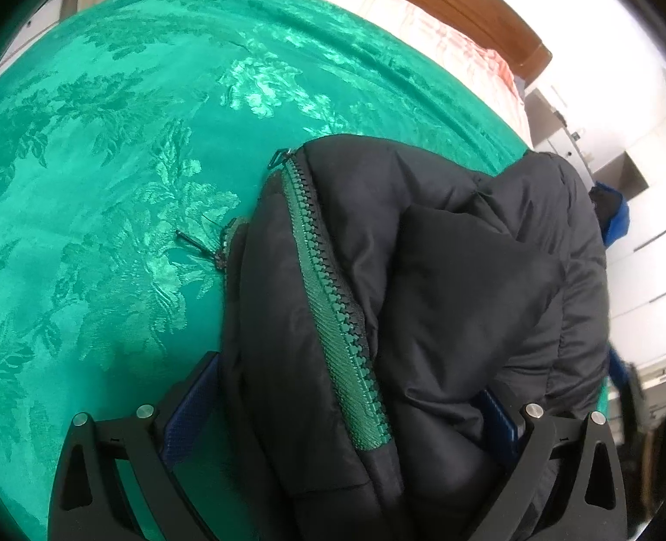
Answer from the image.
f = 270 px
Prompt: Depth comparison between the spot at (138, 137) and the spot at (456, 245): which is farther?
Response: spot at (138, 137)

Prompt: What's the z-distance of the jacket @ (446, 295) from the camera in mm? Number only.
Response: 83

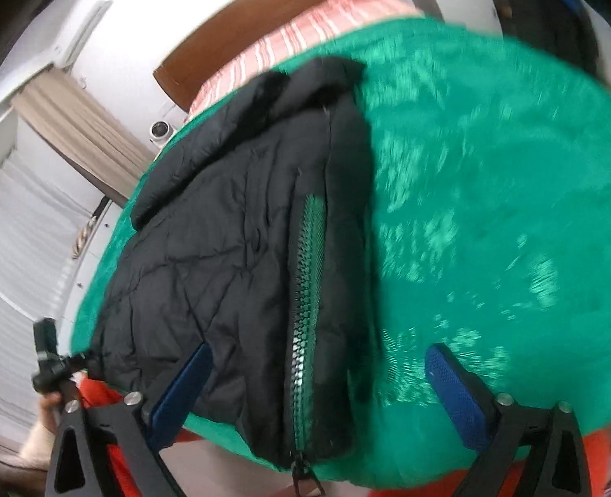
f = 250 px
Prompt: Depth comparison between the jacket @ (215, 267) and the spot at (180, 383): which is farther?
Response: jacket @ (215, 267)

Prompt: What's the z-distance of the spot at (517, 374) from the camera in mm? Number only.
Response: 82

